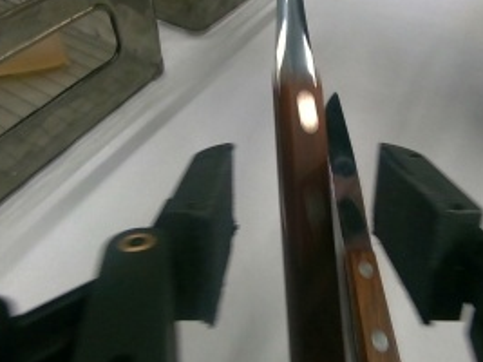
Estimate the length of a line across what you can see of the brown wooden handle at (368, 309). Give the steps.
Actual size: about 1.3 cm
Edges: (352, 313), (385, 305)
Size in pixels = sqrt((385 - 352)^2 + (313 - 305)^2) = 34 px
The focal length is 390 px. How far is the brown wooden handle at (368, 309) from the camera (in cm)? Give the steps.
Distance = focal length * actual size / size in pixels = 390 * 1.3 / 34 = 14.9 cm
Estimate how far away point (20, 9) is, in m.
0.15
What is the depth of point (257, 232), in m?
0.18
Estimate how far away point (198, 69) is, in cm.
25.7
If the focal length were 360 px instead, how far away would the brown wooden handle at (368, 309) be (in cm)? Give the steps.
Distance = focal length * actual size / size in pixels = 360 * 1.3 / 34 = 13.8 cm
